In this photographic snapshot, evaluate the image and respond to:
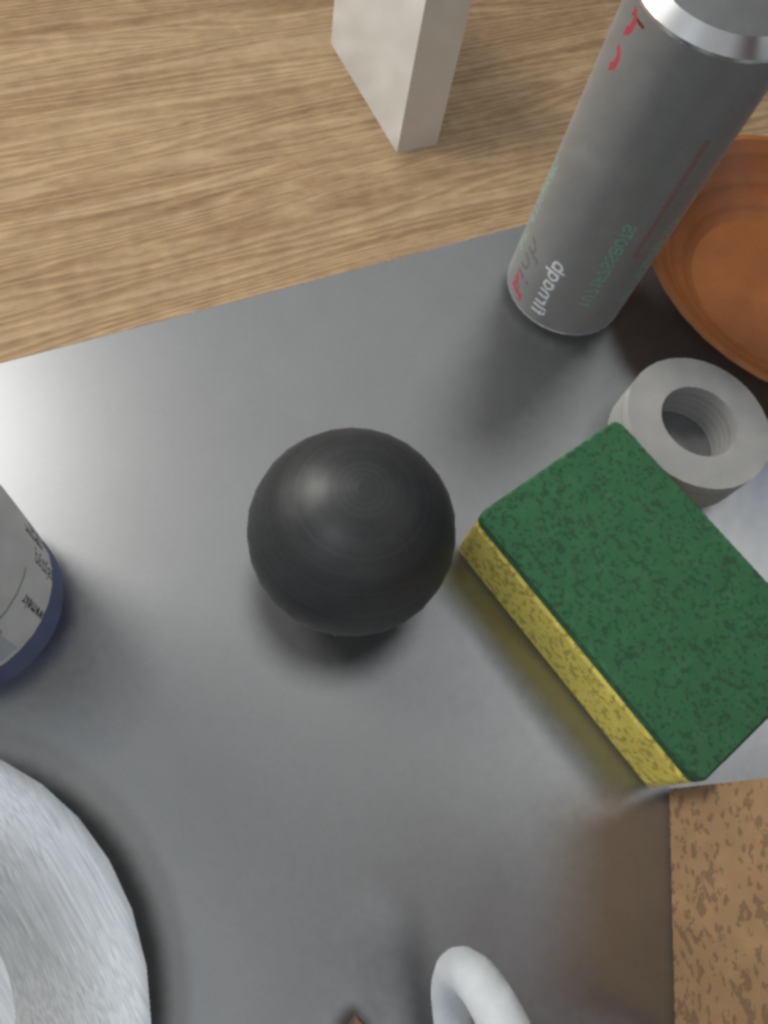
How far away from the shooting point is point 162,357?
291 mm

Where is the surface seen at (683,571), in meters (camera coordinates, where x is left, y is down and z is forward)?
(-0.101, 0.020, 0.248)

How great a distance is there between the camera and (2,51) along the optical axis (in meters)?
1.591

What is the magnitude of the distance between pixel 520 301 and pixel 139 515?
182 mm

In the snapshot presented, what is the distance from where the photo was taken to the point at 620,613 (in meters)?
0.239

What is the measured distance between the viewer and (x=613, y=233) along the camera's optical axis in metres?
0.267

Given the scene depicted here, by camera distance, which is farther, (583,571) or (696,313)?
(696,313)

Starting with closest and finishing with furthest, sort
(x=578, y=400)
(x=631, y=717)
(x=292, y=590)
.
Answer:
(x=292, y=590) → (x=631, y=717) → (x=578, y=400)

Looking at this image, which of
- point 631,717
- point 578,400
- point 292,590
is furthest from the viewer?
point 578,400

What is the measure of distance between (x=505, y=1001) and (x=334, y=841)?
0.309ft

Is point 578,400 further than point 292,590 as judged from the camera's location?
Yes

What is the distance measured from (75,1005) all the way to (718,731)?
7.83 inches

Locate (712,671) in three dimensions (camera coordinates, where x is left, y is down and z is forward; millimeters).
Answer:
(-105, 51, 236)

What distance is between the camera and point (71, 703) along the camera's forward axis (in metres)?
0.236

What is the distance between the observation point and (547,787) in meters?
0.247

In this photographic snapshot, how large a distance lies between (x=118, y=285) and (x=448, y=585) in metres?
1.322

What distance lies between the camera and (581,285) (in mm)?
293

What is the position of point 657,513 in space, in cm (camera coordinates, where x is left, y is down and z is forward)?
(-9.5, 0.1, 25.6)

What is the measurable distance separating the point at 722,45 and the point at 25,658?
0.900ft

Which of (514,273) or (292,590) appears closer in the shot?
(292,590)

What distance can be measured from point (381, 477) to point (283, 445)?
8.5cm

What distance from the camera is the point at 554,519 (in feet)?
0.818

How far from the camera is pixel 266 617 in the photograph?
0.256 metres
